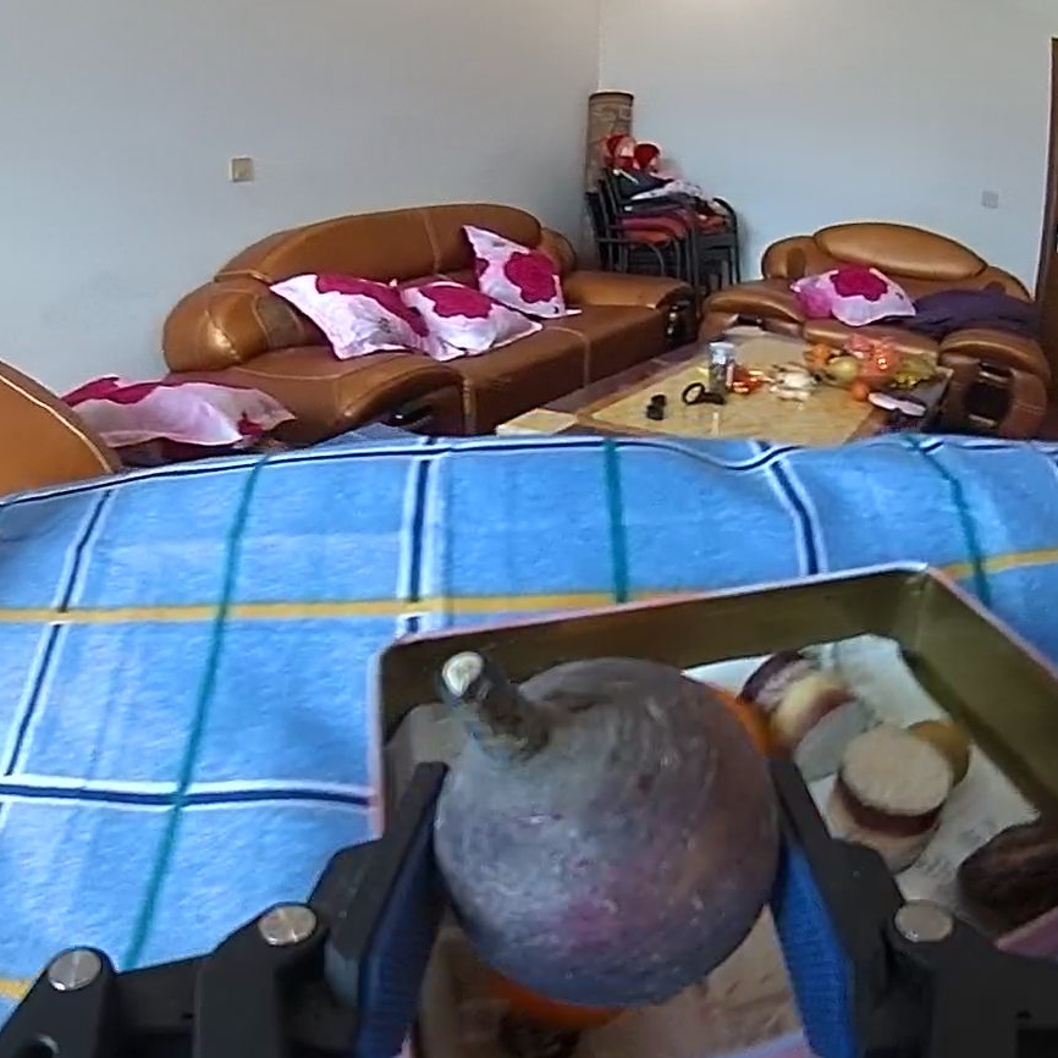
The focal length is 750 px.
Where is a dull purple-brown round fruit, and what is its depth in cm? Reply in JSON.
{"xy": [610, 805], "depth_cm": 8.3}
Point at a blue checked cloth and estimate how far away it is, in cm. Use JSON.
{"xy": [141, 750], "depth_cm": 22.3}
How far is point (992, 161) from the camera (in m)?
3.058
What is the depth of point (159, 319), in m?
2.003
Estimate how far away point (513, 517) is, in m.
0.294
